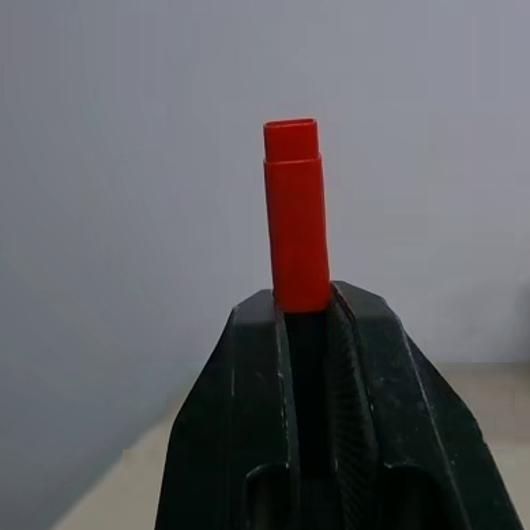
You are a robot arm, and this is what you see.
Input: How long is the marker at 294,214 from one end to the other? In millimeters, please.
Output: I'd say 32 millimetres.
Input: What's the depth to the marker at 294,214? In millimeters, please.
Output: Close to 88 millimetres.
